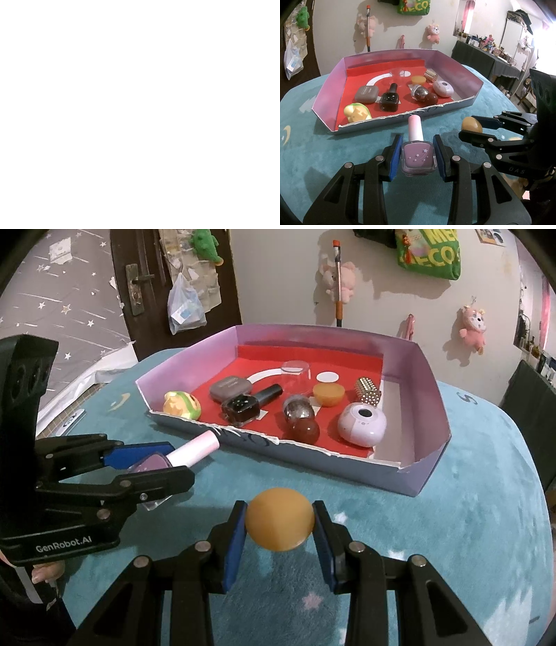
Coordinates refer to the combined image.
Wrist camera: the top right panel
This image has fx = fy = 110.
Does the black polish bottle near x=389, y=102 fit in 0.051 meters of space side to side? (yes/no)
yes
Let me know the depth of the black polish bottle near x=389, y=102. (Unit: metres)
0.184
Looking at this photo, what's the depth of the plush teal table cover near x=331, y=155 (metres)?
0.118
